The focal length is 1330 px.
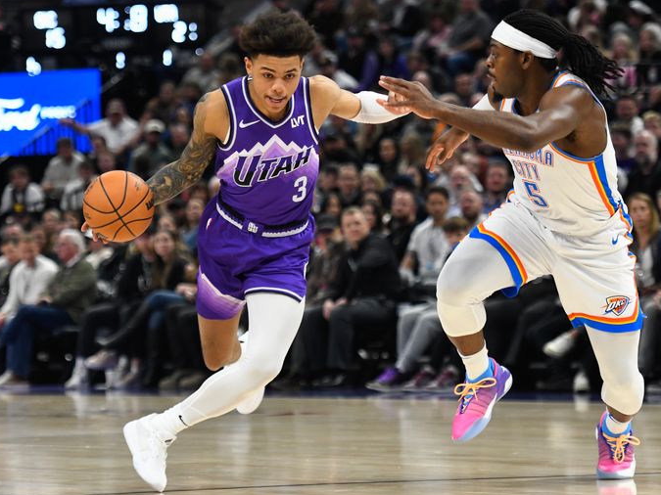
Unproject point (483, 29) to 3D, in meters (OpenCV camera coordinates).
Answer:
(1.73, -2.47, 15.02)

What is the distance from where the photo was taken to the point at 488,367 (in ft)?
18.8

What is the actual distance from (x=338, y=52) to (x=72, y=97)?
386 cm

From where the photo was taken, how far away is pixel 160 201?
17.9 ft

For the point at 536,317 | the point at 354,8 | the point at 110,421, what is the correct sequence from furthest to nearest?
the point at 354,8, the point at 536,317, the point at 110,421

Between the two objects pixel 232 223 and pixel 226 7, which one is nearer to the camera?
pixel 232 223

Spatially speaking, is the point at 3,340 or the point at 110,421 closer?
the point at 110,421

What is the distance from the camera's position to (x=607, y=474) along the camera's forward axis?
5.21m

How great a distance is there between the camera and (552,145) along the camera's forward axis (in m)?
5.17

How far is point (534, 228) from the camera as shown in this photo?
17.8 feet

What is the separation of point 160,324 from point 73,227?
2755mm

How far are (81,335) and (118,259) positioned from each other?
1.13 meters

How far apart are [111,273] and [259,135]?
8071 mm

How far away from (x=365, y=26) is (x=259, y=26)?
36.7 feet

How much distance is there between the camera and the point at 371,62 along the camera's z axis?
15.2 metres

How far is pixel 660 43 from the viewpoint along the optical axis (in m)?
13.5

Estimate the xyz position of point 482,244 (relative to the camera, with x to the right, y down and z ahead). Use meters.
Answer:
(0.62, -0.01, 5.47)

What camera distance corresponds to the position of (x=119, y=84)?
17.9m

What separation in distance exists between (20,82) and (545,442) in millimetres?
12920

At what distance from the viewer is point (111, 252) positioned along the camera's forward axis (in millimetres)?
13149

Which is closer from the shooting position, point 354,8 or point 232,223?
point 232,223

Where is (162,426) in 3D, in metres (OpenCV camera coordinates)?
(-0.65, 0.69, 5.09)

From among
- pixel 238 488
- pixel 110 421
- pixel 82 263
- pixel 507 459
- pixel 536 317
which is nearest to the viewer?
pixel 238 488
